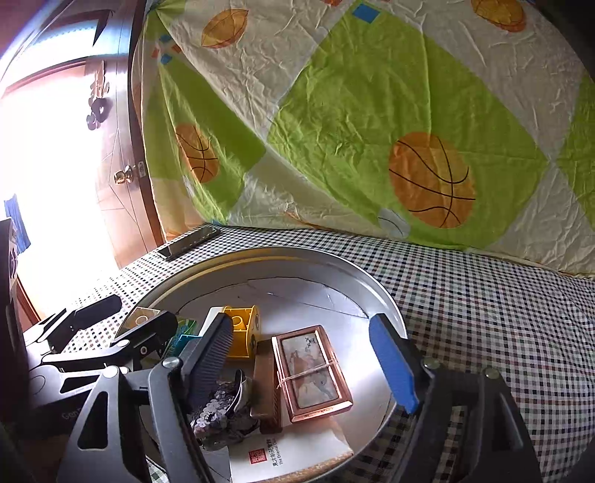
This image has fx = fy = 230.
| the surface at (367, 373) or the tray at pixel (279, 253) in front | surface at (367, 373) |
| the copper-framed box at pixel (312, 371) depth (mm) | 145 |
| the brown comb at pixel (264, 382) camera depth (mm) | 147 |
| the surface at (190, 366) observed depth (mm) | 71 |
